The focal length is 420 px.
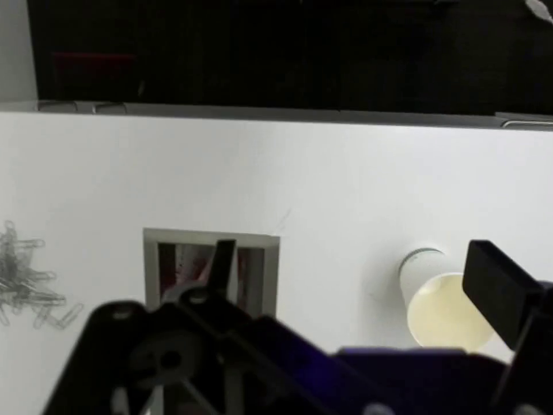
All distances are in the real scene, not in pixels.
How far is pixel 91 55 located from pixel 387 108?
33.56 inches

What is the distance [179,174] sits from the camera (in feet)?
1.563

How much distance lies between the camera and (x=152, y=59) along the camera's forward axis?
3.918 ft

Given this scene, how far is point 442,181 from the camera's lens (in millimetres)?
468

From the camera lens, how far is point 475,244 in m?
0.155

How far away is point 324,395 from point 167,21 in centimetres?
126.1

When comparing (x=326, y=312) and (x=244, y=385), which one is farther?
(x=326, y=312)

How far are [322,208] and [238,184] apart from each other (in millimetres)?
99

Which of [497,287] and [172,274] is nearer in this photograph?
[497,287]

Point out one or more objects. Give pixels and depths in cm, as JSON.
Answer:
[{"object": "cup", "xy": [445, 311], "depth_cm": 45.0}]

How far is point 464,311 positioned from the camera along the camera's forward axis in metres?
0.439

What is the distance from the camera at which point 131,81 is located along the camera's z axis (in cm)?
121.3

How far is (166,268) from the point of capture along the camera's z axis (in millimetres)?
510

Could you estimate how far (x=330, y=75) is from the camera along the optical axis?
46.49 inches

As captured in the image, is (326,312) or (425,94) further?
(425,94)

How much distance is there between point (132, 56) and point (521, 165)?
3.497 ft

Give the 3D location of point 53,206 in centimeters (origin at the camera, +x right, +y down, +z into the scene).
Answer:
(-26.3, -0.2, 49.3)

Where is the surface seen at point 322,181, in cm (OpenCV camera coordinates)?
(5.1, -2.9, 47.3)
